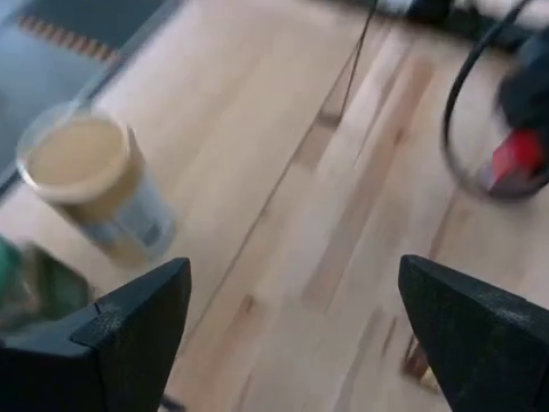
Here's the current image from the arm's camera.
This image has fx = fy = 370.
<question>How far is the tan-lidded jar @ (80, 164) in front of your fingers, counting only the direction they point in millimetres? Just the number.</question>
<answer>93</answer>
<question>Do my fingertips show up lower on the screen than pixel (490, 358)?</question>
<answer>no</answer>
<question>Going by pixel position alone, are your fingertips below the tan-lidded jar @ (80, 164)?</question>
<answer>yes</answer>
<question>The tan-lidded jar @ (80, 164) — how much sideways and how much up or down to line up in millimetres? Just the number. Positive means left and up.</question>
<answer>+103, +12</answer>
